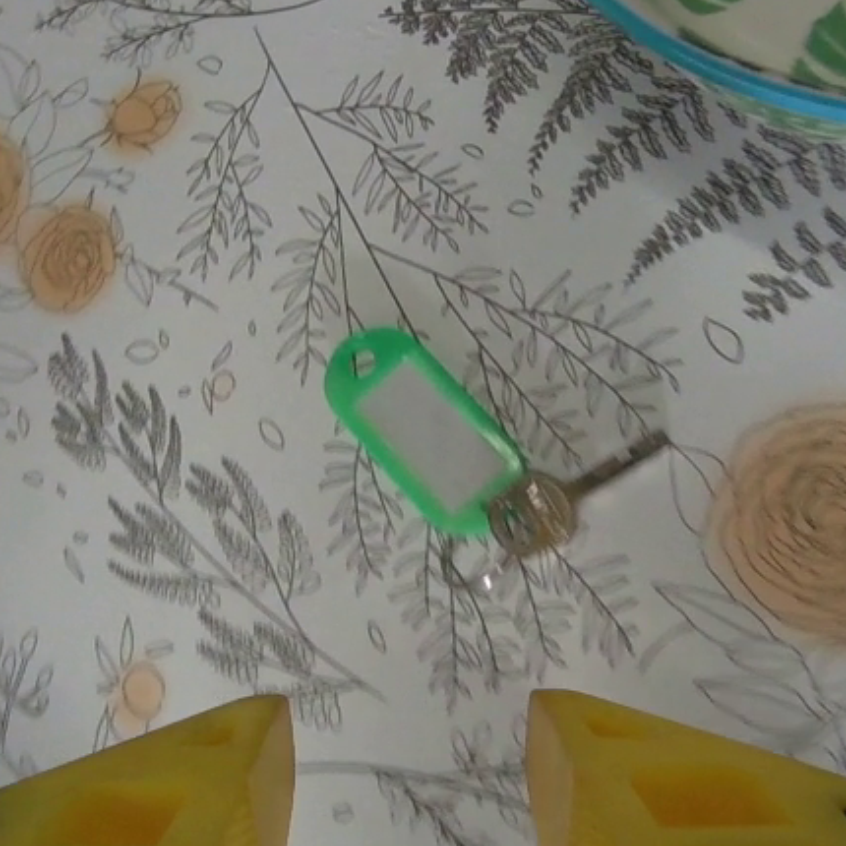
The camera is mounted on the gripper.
Question: If the wrist turned the camera away from the small green-and-white leaf-patterned bowl near (835, 54), would it be turning left or right?
Answer: Left

Question: If this image were displayed normally, would the part of the small green-and-white leaf-patterned bowl near (835, 54) show up on the right or left half?
Answer: Right

